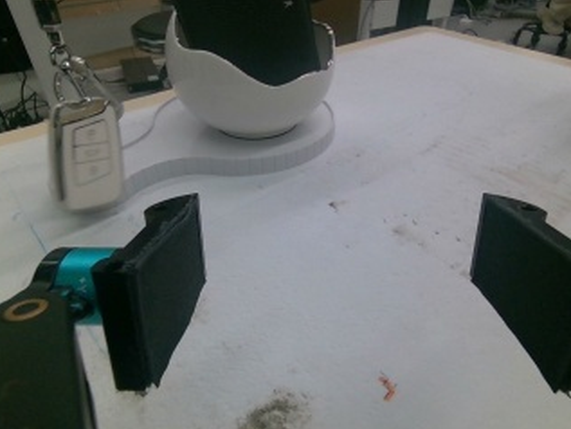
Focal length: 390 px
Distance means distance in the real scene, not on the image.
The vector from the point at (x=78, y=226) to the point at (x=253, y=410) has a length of 17.6 centimeters.
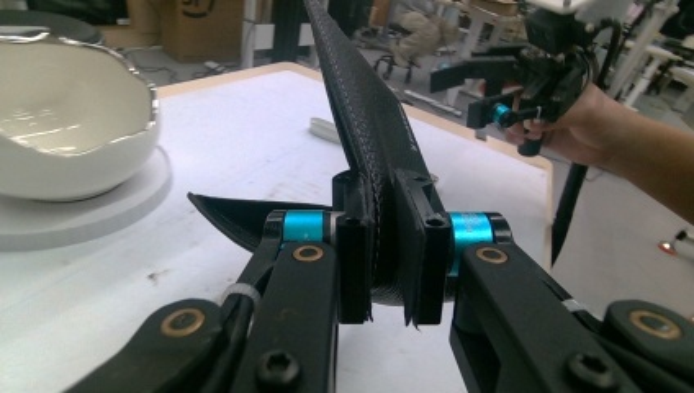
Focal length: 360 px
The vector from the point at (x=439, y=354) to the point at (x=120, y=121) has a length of 31.5 centimeters.
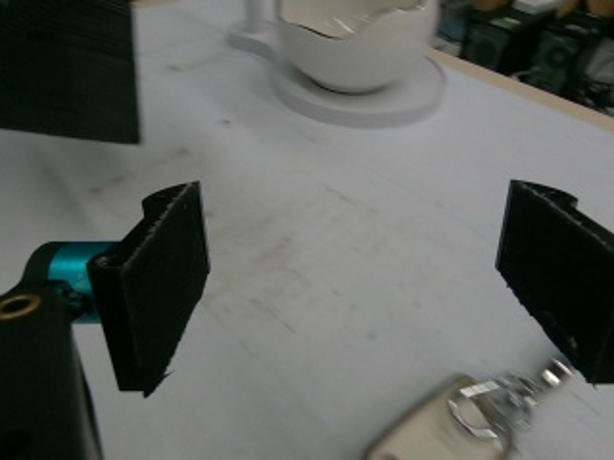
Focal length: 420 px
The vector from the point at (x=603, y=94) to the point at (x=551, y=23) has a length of 46.4 centimeters.
